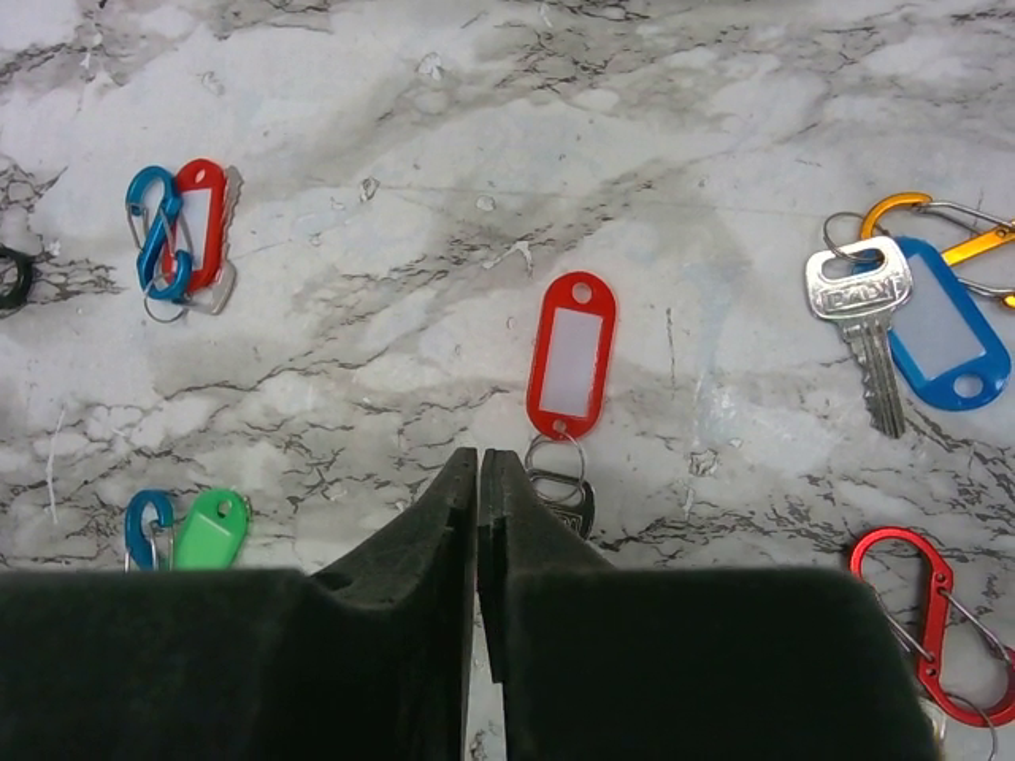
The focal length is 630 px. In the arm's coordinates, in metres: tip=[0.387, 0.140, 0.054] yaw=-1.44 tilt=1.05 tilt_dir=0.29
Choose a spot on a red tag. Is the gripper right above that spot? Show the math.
Red tag: at (568, 352)
Where the gripper would land: (518, 463)
Gap right in the image: about 0.016 m
Gap up in the image: about 0.032 m
Image right, in the arm's axes = (cos(yaw), sin(yaw)) = (cos(-1.44), sin(-1.44)) = (0.130, -0.991)
Image up, in the arm's axes = (-sin(yaw), cos(yaw)) = (0.991, 0.130)
Move = gap right * image right + gap up * image up = 0.016 * (0.130, -0.991) + 0.032 * (0.991, 0.130) = (0.034, -0.012) m
New position = tip + move = (0.387, 0.140) + (0.034, -0.012) = (0.421, 0.128) m
Distance to move = sqrt(0.034^2 + (-0.012)^2) = 0.036 m
Lined up (within 0.02 m)? 0.036 >= 0.02, so no
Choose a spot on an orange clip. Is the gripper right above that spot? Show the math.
Orange clip: at (936, 222)
Where the gripper would land: (518, 463)
Gap right in the image: about 0.116 m
Gap up in the image: about 0.062 m
Image right, in the arm's axes = (cos(yaw), sin(yaw)) = (cos(-1.44), sin(-1.44)) = (0.130, -0.991)
Image up, in the arm's axes = (-sin(yaw), cos(yaw)) = (0.991, 0.130)
Move = gap right * image right + gap up * image up = 0.116 * (0.130, -0.991) + 0.062 * (0.991, 0.130) = (0.077, -0.107) m
New position = tip + move = (0.387, 0.140) + (0.077, -0.107) = (0.464, 0.033) m
Distance to move = sqrt(0.077^2 + (-0.107)^2) = 0.132 m
Lined up (within 0.02 m)? 0.132 >= 0.02, so no
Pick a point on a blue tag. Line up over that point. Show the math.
Blue tag: at (939, 336)
Where the gripper would land: (518, 463)
Gap right in the image: about 0.113 m
Gap up in the image: about 0.031 m
Image right, in the arm's axes = (cos(yaw), sin(yaw)) = (cos(-1.44), sin(-1.44)) = (0.130, -0.991)
Image up, in the arm's axes = (-sin(yaw), cos(yaw)) = (0.991, 0.130)
Move = gap right * image right + gap up * image up = 0.113 * (0.130, -0.991) + 0.031 * (0.991, 0.130) = (0.045, -0.108) m
New position = tip + move = (0.387, 0.140) + (0.045, -0.108) = (0.432, 0.032) m
Distance to move = sqrt(0.045^2 + (-0.108)^2) = 0.117 m
Lined up to begin with (within 0.02 m)? 0.117 >= 0.02, so no
